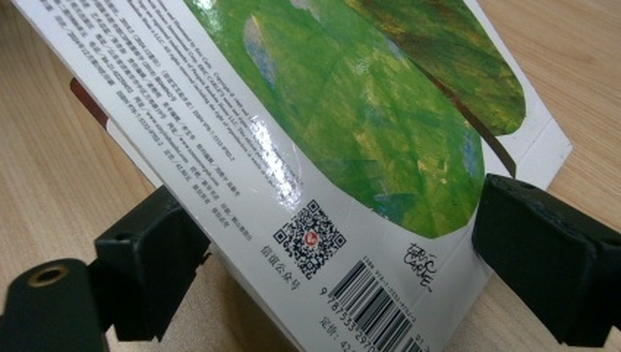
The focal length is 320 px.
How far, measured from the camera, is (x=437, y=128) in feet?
0.29

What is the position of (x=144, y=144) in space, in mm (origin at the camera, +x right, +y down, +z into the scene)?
(-32, -6, 61)

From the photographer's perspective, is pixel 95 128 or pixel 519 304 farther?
pixel 95 128

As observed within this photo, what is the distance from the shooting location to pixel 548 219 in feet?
0.21

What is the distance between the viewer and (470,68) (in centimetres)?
9.9

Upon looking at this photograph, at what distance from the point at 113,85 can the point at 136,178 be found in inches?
2.86

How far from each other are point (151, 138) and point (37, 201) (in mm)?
90

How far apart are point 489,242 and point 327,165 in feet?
0.15

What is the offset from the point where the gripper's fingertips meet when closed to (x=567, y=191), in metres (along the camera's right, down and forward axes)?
(0.101, 0.000, 0.022)

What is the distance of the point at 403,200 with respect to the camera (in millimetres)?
81

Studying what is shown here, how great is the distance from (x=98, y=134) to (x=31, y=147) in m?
0.03

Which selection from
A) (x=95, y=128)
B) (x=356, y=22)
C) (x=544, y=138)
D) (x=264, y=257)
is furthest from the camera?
(x=95, y=128)

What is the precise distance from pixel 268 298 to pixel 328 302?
14 mm

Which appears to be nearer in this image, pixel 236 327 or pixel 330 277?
pixel 330 277

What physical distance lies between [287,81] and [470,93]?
0.191 feet

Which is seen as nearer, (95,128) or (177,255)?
(177,255)

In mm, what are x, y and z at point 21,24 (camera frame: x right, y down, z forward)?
(-150, -79, 165)

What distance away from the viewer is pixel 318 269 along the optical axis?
0.07 meters

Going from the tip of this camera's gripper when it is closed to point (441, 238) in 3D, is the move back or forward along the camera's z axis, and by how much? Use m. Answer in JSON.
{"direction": "back", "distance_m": 0.027}

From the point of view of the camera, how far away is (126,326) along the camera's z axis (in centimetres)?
6.2

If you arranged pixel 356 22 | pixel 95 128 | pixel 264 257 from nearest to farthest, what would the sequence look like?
pixel 264 257 < pixel 356 22 < pixel 95 128

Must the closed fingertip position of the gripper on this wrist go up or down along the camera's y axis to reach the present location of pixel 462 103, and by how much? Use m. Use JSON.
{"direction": "up", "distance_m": 0.028}

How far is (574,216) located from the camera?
0.06 metres

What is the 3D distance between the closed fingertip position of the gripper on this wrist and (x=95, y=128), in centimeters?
10.6

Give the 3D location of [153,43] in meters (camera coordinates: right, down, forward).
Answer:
(-0.032, -0.027, 0.065)

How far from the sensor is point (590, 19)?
0.20 m

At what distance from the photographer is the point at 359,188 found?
0.08 meters
